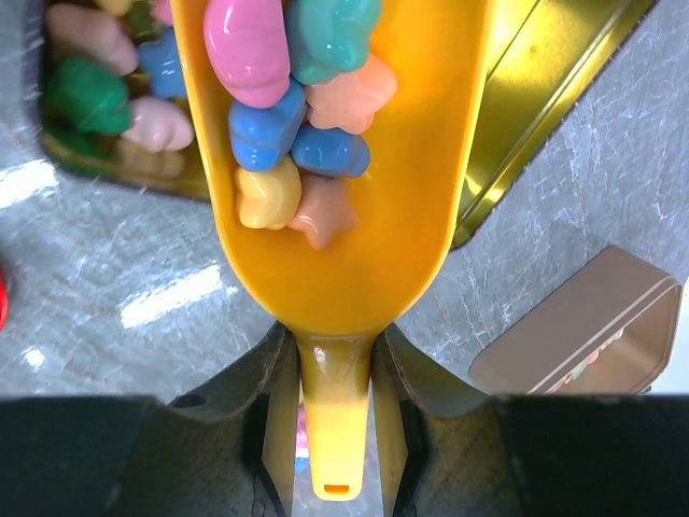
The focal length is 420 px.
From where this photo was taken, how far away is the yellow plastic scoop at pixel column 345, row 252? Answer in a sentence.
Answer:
The camera sees the yellow plastic scoop at pixel column 345, row 252 at a depth of 12.1 centimeters.
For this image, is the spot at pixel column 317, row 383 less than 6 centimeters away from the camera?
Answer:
nope
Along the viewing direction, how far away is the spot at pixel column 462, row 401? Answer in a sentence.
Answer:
The estimated depth of the spot at pixel column 462, row 401 from the camera is 7.5 centimeters.
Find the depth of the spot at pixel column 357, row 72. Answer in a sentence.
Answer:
Looking through the camera, the spot at pixel column 357, row 72 is about 9.8 centimeters away.
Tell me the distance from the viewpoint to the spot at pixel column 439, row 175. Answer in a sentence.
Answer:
The picture puts the spot at pixel column 439, row 175 at a depth of 10.4 centimeters.
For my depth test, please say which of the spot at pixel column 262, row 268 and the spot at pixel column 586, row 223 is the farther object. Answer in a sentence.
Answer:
Of the spot at pixel column 262, row 268 and the spot at pixel column 586, row 223, the camera is farther from the spot at pixel column 586, row 223.
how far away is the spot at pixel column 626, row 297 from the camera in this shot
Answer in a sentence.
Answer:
The camera's distance to the spot at pixel column 626, row 297 comes out to 34.1 centimeters.
